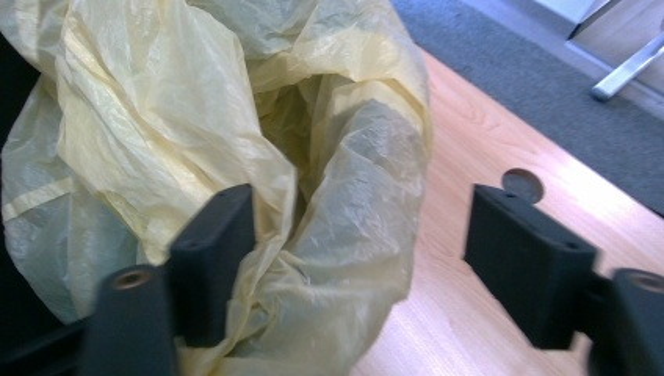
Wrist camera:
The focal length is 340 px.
please estimate depth for point column 575, row 44
[a] 4879 millimeters
[b] 8962 millimeters
[c] 1446 millimeters
[d] 2656 millimeters
Answer: [c]
Quick one: point column 586, row 171 nearer the lens than point column 644, row 32?
[a] Yes
[b] No
Answer: [a]
Report the depth value at point column 558, row 94.
[a] 1318 millimeters
[b] 4419 millimeters
[c] 2413 millimeters
Answer: [a]
Which sits closer to the camera, point column 46, row 359 or point column 505, row 351, in this frame?
[a] point column 46, row 359
[b] point column 505, row 351
Answer: [a]
Point column 541, row 307 is how far from the camera?
[a] 71 millimeters
[b] 9 millimeters
[c] 35 millimeters
[d] 18 millimeters
Answer: [a]
